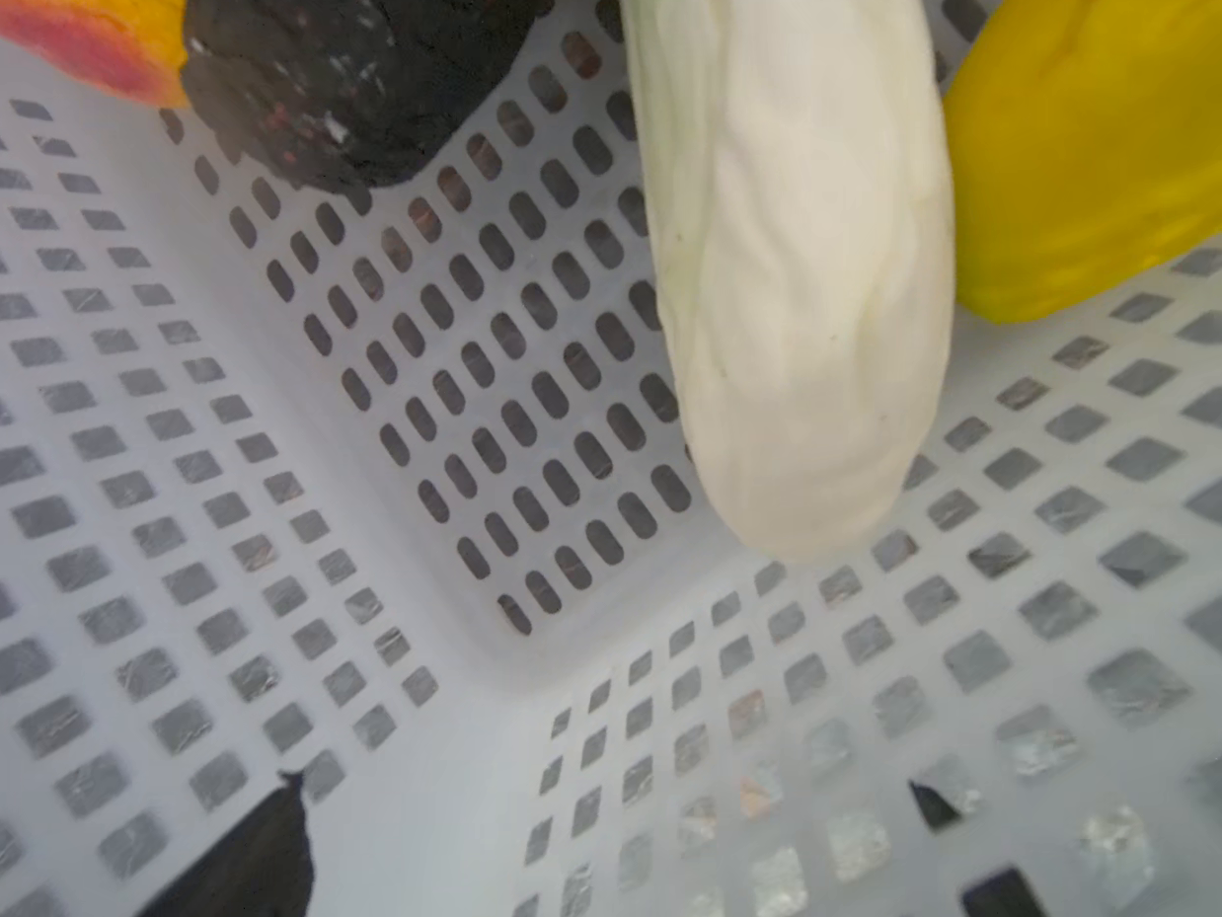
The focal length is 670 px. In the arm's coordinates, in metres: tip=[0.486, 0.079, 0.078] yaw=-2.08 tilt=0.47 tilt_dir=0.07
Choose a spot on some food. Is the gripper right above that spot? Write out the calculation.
Food: pixel (798, 182)
Spot straight below the gripper: (663, 658)
Error right in the picture: about 0.027 m
Error up in the picture: about 0.085 m
Picture right, in the arm's axes = (cos(yaw), sin(yaw)) = (cos(-2.08), sin(-2.08)) = (-0.487, -0.873)
Picture up, in the arm's axes = (-sin(yaw), cos(yaw)) = (0.873, -0.487)
Move = error right * picture right + error up * picture up = 0.027 * (-0.487, -0.873) + 0.085 * (0.873, -0.487) = (0.061, -0.065) m
Goal = tip + move = (0.486, 0.079) + (0.061, -0.065) = (0.547, 0.014) m
Distance to move = sqrt(0.061^2 + (-0.065)^2) = 0.089 m
Lined up (within 0.02 m)? 0.089 >= 0.02, so no
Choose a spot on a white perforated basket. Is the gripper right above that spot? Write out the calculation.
White perforated basket: pixel (159, 478)
Spot straight below the gripper: (663, 658)
Error right in the picture: about -0.108 m
Error up in the picture: about 0.039 m
Picture right, in the arm's axes = (cos(yaw), sin(yaw)) = (cos(-2.08), sin(-2.08)) = (-0.487, -0.873)
Picture up, in the arm's axes = (-sin(yaw), cos(yaw)) = (0.873, -0.487)
Move = error right * picture right + error up * picture up = -0.108 * (-0.487, -0.873) + 0.039 * (0.873, -0.487) = (0.087, 0.075) m
Goal = tip + move = (0.486, 0.079) + (0.087, 0.075) = (0.573, 0.154) m
Distance to move = sqrt(0.087^2 + 0.075^2) = 0.115 m
Lined up (within 0.02 m)? 0.115 >= 0.02, so no
